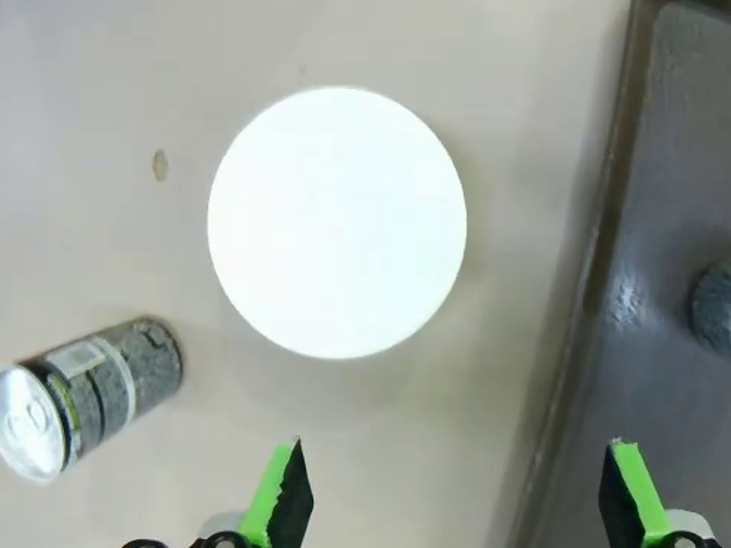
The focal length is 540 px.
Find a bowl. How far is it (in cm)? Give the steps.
Position in the image: (338, 219)
Opposite edges: (243, 317), (431, 129)
Span in the image = sqrt((431 - 243)^2 + (317 - 129)^2) = 266 px
Physical span ≈ 11.4 cm
Distance from the camera = focal length * physical span / span in the image = 540 * 11.4 / 266 = 23.1 cm
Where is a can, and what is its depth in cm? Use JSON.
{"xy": [76, 395], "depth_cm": 19.0}
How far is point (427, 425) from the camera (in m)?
0.28
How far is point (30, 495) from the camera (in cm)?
31.9
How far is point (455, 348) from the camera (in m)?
0.27
